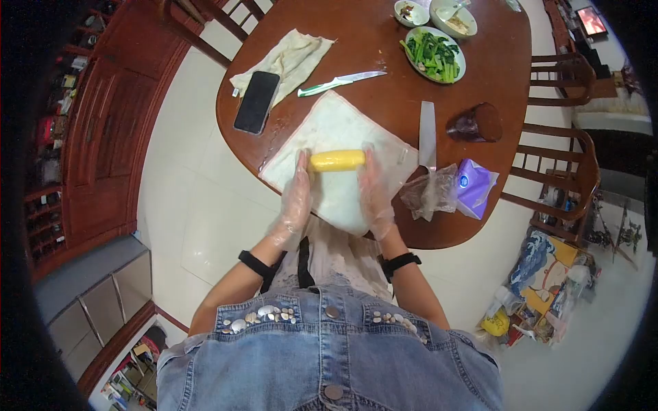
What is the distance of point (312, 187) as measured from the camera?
0.454 m

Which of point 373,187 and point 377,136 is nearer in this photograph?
point 373,187

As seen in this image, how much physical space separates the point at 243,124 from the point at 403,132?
0.372 m

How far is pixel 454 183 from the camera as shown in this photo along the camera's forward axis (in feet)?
1.434

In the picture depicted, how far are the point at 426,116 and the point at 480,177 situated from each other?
197 mm

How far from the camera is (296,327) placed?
182mm

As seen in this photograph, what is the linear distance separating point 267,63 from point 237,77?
0.081 m

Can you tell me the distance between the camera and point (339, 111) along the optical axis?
436mm

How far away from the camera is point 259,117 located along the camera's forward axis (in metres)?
0.416

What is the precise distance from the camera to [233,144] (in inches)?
17.26

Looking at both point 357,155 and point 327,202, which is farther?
point 327,202

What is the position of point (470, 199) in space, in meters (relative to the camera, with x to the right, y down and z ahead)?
(0.299, -0.010, 0.424)

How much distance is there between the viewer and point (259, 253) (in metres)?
0.342

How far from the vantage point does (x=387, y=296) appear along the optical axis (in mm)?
377

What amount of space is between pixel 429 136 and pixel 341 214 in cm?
28.6

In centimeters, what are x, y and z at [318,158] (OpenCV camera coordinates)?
(-4.9, -9.3, 42.6)

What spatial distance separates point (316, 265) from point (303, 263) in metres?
0.034

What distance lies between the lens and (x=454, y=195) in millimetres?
437

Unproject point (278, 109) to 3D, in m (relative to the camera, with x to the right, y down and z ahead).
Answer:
(-0.143, -0.213, 0.426)

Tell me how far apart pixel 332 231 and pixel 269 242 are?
277 mm
